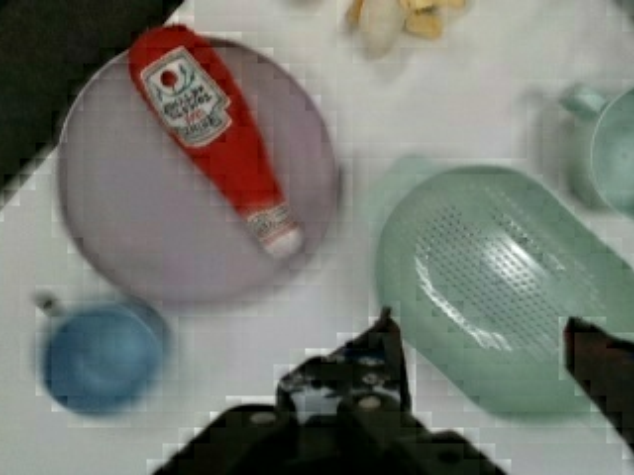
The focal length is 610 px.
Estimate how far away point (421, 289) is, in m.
0.56
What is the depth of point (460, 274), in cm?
56.1
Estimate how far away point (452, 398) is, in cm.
57.5
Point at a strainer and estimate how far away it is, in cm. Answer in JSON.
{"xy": [506, 276], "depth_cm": 56.2}
